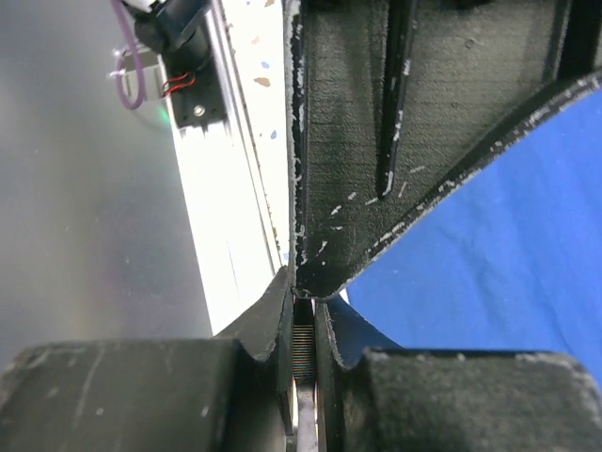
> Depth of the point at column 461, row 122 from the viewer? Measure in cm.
8.3
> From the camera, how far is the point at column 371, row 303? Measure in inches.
18.2
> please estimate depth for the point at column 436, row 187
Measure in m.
0.088
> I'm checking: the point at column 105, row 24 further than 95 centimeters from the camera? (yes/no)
no
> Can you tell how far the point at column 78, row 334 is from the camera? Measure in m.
0.467
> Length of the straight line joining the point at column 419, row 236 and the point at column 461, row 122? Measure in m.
0.403
